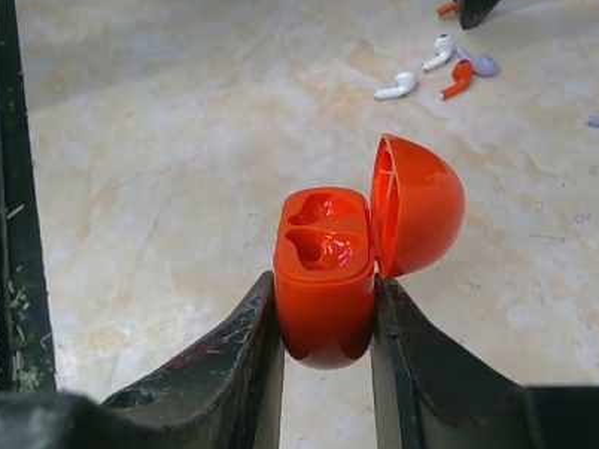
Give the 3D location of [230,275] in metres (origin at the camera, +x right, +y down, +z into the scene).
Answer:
(-0.040, 0.029, 0.346)

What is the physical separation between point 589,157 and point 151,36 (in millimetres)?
334

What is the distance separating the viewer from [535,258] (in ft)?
1.07

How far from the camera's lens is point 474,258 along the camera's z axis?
1.086ft

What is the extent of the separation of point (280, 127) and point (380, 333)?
0.989 ft

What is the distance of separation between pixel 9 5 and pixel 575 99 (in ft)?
1.52

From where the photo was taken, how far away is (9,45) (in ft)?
1.59

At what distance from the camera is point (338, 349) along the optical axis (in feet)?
0.40

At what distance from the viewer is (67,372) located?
0.33 m

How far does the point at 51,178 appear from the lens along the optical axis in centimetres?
40.0

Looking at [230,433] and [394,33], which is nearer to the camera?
[230,433]

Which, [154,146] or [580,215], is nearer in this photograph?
[580,215]

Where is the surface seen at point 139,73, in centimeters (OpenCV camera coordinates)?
(-11.8, -11.2, 44.1)

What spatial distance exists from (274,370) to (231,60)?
35.4 centimetres

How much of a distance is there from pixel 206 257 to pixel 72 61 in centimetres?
21.3

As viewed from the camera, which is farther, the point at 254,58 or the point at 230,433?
the point at 254,58

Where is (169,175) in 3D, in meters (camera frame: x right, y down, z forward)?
(-0.084, -0.032, 0.389)

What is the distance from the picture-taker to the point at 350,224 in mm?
131

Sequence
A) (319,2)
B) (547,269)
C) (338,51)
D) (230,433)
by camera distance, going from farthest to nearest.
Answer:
1. (319,2)
2. (338,51)
3. (547,269)
4. (230,433)

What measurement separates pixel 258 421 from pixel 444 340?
0.109 ft

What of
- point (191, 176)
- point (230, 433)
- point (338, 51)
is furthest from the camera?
point (338, 51)

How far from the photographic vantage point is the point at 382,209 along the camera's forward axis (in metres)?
0.13

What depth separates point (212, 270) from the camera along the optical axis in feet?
1.14
